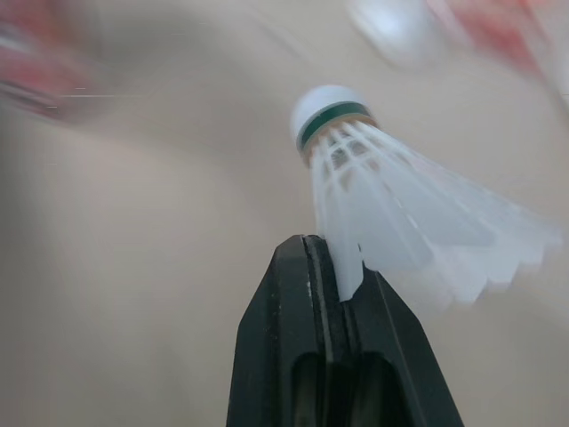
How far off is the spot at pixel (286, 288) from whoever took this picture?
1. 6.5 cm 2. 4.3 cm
1
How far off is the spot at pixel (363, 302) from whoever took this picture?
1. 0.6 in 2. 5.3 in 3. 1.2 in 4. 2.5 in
4
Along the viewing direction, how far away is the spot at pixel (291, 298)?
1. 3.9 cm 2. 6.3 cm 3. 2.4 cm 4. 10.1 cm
2
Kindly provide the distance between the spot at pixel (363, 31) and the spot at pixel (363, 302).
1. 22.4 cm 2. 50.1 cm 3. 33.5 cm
3
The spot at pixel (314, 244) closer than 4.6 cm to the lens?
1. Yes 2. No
2
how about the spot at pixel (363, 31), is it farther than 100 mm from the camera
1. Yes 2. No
1
